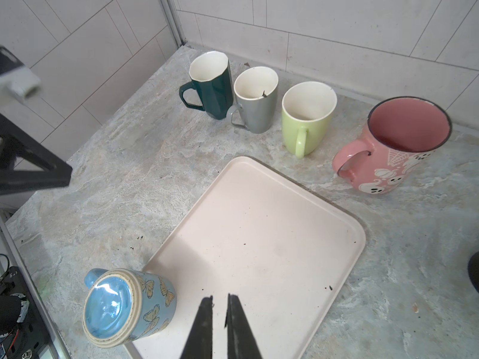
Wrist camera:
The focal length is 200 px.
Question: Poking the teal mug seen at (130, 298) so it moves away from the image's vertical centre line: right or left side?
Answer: right

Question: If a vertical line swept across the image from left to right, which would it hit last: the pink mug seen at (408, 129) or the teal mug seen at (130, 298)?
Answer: the pink mug

